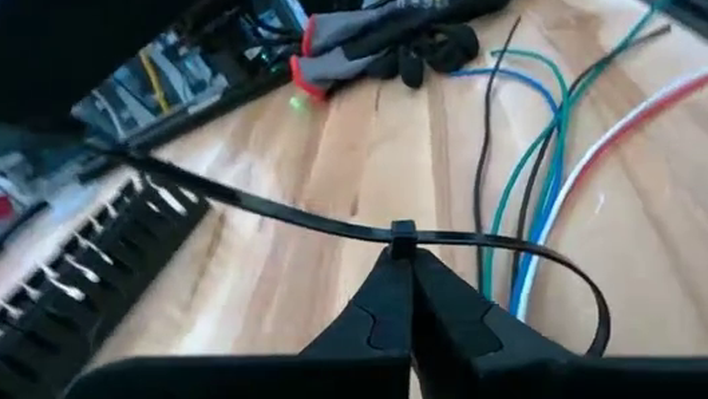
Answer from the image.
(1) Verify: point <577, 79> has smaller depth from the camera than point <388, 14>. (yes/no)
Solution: Yes
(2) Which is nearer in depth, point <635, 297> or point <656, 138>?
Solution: Point <635, 297>
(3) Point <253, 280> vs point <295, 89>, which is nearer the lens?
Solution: Point <253, 280>
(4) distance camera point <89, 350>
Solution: 26.0 centimetres
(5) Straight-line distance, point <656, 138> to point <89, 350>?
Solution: 31.3 centimetres
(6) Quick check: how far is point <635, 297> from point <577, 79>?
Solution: 13.9 centimetres
